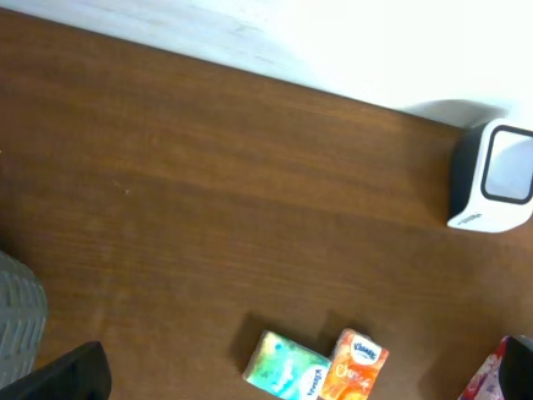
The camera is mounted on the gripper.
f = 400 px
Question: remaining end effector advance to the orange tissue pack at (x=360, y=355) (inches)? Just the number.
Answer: 9.5

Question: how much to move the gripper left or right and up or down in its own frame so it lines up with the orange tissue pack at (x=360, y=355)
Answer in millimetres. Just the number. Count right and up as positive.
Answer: +54, -237

